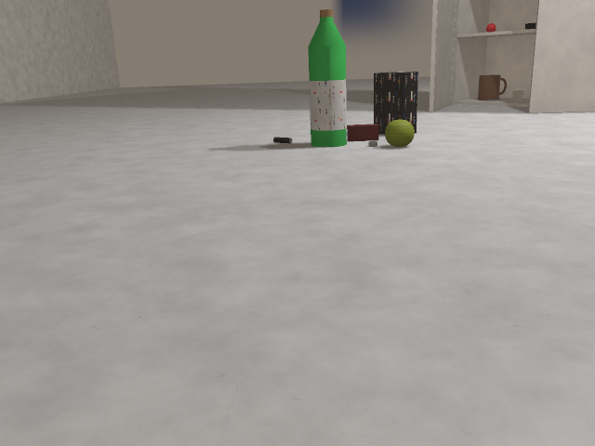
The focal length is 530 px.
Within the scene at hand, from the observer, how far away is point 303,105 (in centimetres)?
251.1

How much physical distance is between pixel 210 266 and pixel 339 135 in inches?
30.98

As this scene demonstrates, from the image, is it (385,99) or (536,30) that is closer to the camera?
(385,99)

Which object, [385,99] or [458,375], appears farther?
[385,99]

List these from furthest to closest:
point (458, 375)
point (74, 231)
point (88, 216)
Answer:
1. point (88, 216)
2. point (74, 231)
3. point (458, 375)

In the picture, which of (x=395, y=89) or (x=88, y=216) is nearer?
(x=88, y=216)

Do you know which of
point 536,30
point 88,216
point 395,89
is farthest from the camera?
point 536,30

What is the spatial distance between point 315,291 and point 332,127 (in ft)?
2.724

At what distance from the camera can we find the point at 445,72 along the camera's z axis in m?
2.099

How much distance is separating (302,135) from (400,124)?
1.207 feet

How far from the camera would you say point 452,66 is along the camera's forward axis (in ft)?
7.199

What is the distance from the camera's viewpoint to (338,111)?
1246 millimetres

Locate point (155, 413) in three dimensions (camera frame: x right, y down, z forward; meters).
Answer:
(-0.085, 0.114, 0.316)

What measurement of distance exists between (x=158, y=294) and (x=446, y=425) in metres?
0.286

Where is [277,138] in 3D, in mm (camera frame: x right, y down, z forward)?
(-52, -217, 1359)

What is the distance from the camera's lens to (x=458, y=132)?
1429mm

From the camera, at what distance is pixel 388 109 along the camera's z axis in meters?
1.414

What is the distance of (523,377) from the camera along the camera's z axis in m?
0.337

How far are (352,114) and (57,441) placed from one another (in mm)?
1817

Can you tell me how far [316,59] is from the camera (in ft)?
3.980

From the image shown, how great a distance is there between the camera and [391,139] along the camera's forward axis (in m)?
1.208

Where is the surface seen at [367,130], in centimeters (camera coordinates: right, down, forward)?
(17.8, -23.4, 133.3)

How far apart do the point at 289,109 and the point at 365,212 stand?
1.702 metres
